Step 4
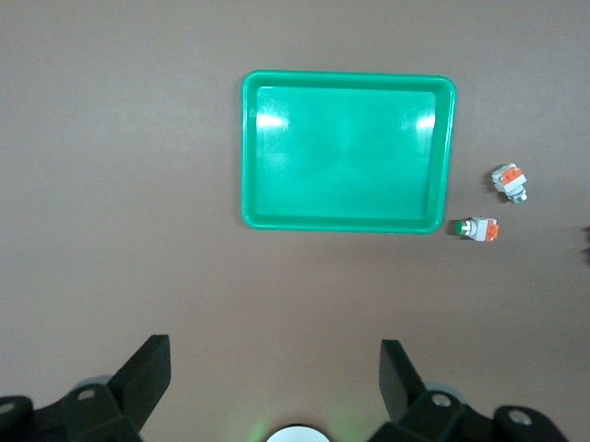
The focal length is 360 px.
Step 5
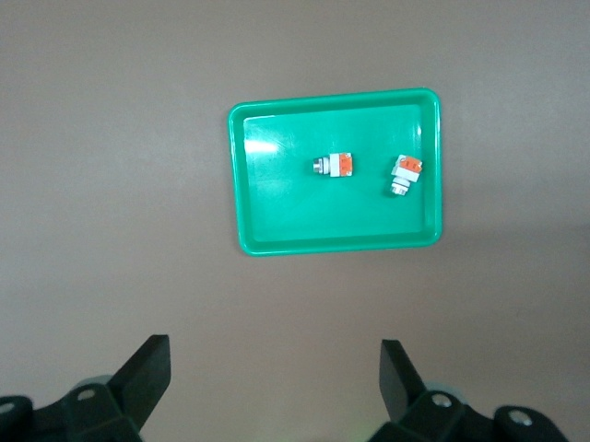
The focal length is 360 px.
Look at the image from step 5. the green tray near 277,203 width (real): 13.2 in
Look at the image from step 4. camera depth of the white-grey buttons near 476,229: 23.6 in
